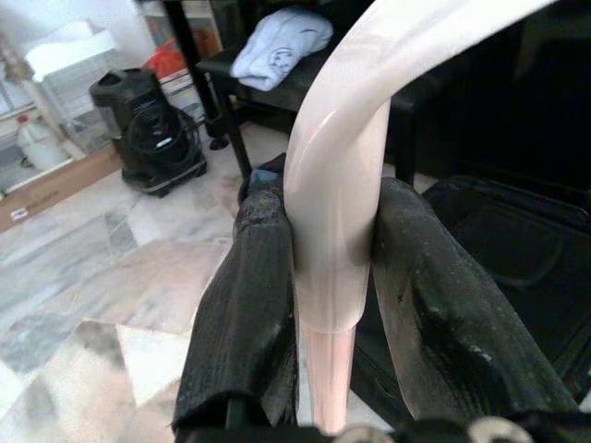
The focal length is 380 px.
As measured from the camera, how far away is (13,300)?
44.98 inches

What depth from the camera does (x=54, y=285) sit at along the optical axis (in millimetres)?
1160

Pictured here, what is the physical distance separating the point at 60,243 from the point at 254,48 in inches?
38.54

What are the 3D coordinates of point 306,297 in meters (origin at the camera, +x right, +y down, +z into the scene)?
(0.002, 0.023, 0.102)

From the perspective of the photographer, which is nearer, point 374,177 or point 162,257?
point 374,177

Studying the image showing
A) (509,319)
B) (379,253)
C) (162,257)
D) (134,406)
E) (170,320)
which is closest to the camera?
(509,319)

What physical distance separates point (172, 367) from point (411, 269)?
0.950 meters

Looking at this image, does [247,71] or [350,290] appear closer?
[350,290]

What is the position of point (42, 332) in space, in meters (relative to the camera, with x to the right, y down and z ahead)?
(-0.710, 0.327, 1.029)

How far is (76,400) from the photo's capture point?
0.868 metres

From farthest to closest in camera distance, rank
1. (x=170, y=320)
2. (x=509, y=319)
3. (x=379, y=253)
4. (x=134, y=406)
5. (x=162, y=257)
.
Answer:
1. (x=162, y=257)
2. (x=170, y=320)
3. (x=134, y=406)
4. (x=379, y=253)
5. (x=509, y=319)

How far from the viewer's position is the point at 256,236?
0.071 m

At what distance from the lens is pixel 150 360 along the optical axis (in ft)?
2.984

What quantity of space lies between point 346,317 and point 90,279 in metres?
1.244

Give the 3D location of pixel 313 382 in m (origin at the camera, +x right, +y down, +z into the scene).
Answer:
(0.006, 0.066, 0.147)

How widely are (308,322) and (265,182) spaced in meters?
0.799

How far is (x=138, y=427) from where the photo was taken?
79.9 centimetres

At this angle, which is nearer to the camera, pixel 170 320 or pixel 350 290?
pixel 350 290

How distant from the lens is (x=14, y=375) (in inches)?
37.32

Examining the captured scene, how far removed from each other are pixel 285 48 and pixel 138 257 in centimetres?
77.5

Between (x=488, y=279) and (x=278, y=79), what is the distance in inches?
34.23

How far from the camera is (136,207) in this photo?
1397mm

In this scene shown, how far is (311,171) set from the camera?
7.2 cm
